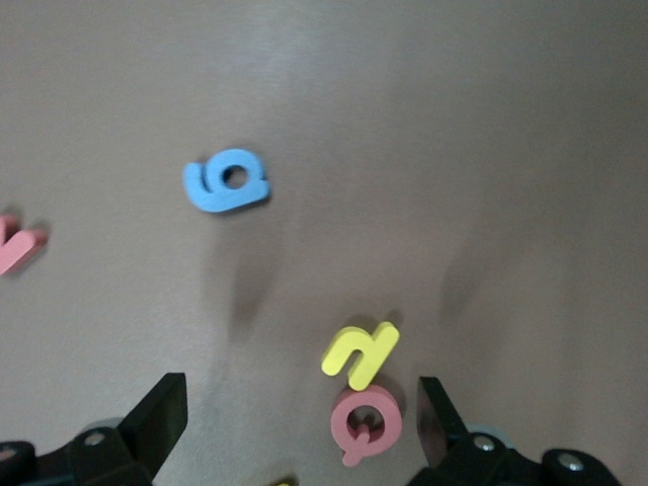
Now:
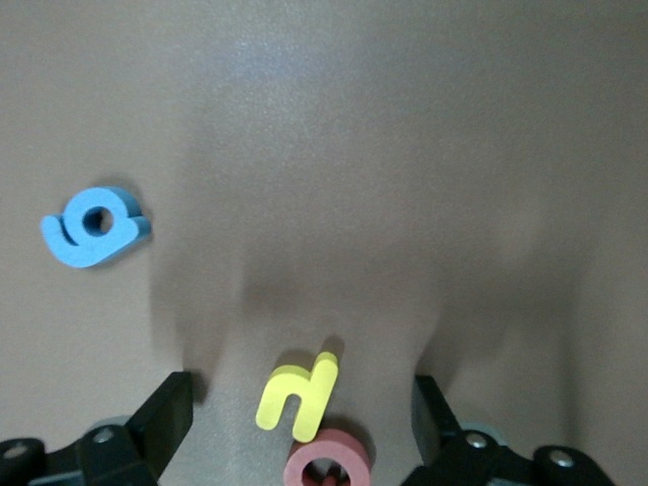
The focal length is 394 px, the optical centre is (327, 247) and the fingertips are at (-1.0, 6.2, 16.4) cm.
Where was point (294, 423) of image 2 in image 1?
[352, 373]
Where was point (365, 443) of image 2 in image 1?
[399, 401]
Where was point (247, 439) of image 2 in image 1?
[305, 383]
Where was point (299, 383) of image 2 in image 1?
[364, 341]
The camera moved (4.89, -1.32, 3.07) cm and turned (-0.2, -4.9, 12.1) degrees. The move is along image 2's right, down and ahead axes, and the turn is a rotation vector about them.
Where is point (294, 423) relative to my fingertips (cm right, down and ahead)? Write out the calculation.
Match in image 1: (352, 373)
Lens distortion: small
Without the rotation = (352, 373) rotated by (0.2, 4.9, -12.1) degrees = (412, 361)
Parallax in x = 412 - 294 = 118 px
Pixels from centre = 412 - 327 = 85 px
Depth = (focal length * move right - pixels from centre * move ahead) / parallax = (394 * 4.89 - 85 * 3.07) / 118 = (1926.66 - 260.95) / 118 = 1665.71 / 118 = 14.1 cm
Right of the camera = (x - centre x) * depth / focal length = (294 - 327) * 14.1 / 394 = -1.2 cm
Down from the camera = (y - centre y) * depth / focal length = (423 - 247) * 14.1 / 394 = 6.3 cm
From the fingertips = (right, down, depth) - fingertips = (-1.2, 6.3, 14.1) - (-1.0, 6.2, 16.4) = (-0.2, 0.1, -2.3) cm
Between the fingers? yes
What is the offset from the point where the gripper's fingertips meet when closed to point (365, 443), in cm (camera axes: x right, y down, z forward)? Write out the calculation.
Match in image 1: (399, 401)
Lens distortion: small
Without the rotation = (399, 401) rotated by (0.2, 4.9, -12.1) degrees = (466, 380)
Parallax in x = 466 - 365 = 101 px
Pixels from centre = 466 - 327 = 139 px
Depth = (focal length * move right - pixels from centre * move ahead) / parallax = (394 * 4.89 - 139 * 3.07) / 101 = (1926.66 - 426.73) / 101 = 1499.93 / 101 = 14.9 cm
Right of the camera = (x - centre x) * depth / focal length = (365 - 327) * 14.9 / 394 = 1.4 cm
Down from the camera = (y - centre y) * depth / focal length = (443 - 247) * 14.9 / 394 = 7.4 cm
From the fingertips = (right, down, depth) - fingertips = (1.4, 7.4, 14.9) - (-1.0, 6.2, 16.4) = (2.4, 1.2, -1.5) cm
Between the fingers? maybe
